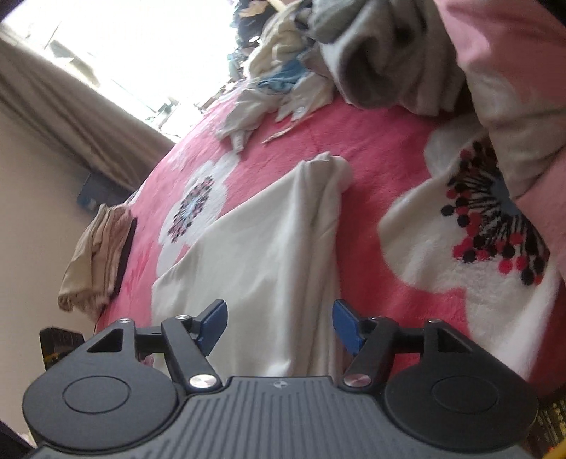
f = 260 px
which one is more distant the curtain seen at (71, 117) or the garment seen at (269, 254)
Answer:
the curtain
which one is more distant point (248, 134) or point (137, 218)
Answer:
point (137, 218)
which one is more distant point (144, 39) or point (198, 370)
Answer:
point (144, 39)
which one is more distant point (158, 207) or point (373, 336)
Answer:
point (158, 207)
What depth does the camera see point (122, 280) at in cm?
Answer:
about 58.9 centimeters
